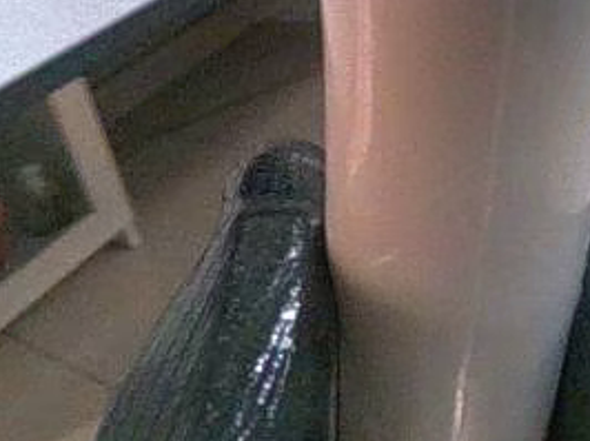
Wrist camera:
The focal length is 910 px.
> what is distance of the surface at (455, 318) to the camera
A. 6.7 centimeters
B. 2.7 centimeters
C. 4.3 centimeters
A. 6.7 centimeters
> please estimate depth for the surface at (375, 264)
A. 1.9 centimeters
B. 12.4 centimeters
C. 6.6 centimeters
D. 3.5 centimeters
C. 6.6 centimeters
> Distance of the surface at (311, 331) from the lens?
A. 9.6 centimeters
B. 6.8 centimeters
B. 6.8 centimeters
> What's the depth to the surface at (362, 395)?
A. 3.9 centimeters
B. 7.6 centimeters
B. 7.6 centimeters
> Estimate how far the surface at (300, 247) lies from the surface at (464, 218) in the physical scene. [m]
0.016 meters
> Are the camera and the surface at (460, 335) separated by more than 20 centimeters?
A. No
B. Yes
A. No
